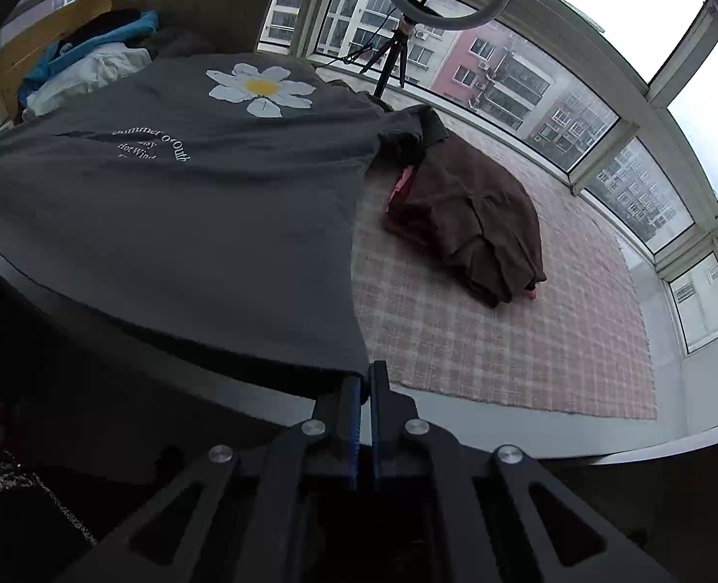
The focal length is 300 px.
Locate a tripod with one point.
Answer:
[404, 27]

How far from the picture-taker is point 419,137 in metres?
0.426

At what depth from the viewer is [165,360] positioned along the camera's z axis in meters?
0.252

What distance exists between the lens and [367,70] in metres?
0.594

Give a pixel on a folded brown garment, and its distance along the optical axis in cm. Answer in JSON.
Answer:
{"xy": [478, 228], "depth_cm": 39.3}

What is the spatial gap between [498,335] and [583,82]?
69.6 centimetres

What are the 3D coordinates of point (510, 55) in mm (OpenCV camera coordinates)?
(367, -580, 499)

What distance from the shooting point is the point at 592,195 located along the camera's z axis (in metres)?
0.737

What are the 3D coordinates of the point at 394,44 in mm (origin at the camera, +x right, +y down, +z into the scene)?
(70, -514, 469)

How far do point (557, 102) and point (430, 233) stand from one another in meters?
0.634

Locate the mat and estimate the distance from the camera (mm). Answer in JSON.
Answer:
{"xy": [512, 336], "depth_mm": 390}

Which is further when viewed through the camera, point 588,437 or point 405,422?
point 588,437

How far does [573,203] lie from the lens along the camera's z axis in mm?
686

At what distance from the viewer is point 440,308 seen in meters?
0.374

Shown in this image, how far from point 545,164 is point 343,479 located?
3.086 ft

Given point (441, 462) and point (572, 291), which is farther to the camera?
point (572, 291)

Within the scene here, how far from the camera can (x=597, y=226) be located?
69.4cm

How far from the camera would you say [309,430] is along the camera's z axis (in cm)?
7.7

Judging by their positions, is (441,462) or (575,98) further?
(575,98)

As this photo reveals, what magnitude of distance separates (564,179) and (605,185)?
0.513 ft
